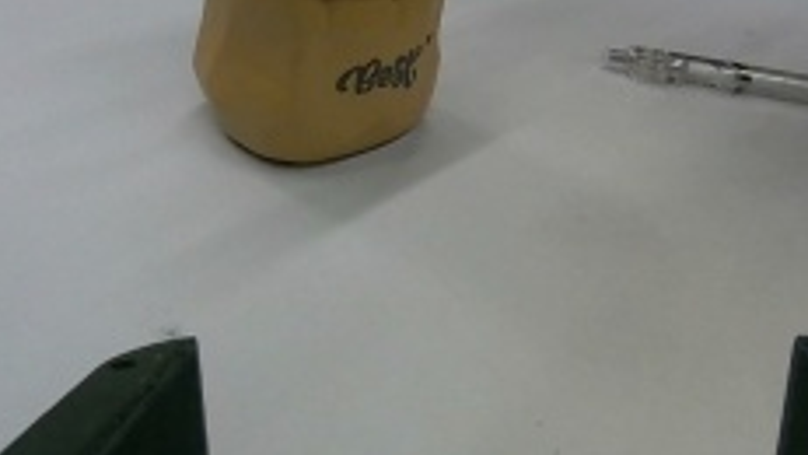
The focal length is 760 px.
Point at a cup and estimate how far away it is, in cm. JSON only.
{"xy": [327, 64], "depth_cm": 23.2}
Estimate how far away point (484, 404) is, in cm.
19.8
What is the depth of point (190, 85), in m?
0.287
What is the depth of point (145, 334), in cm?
19.9
